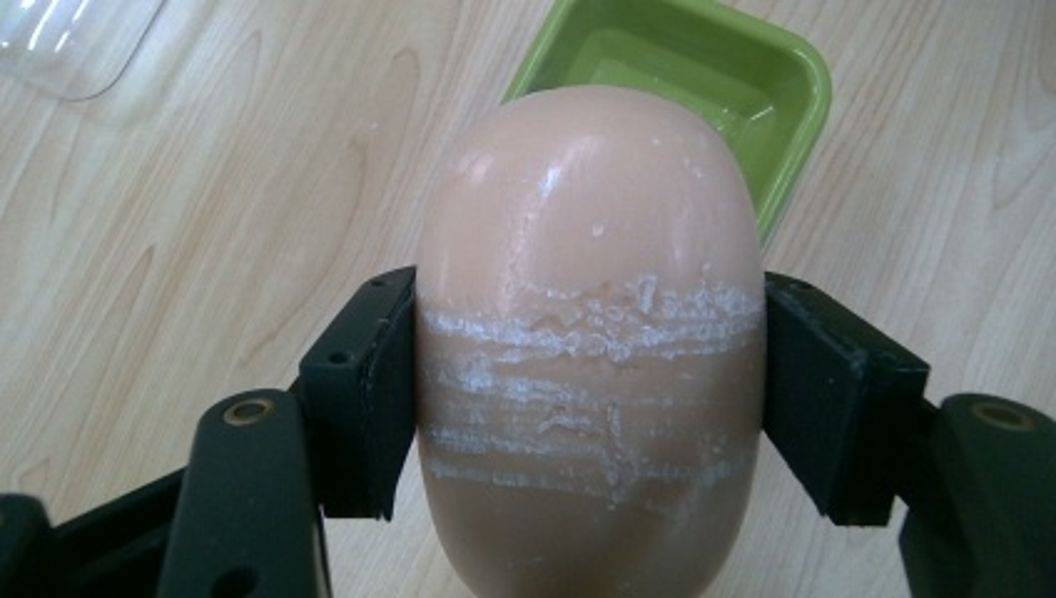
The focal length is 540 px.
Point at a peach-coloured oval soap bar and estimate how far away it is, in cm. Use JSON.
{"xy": [591, 325], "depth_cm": 7.0}
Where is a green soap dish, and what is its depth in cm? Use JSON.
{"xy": [688, 51], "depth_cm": 18.2}
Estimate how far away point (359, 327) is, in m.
0.075
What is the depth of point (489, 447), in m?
0.074
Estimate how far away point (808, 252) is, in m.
0.192
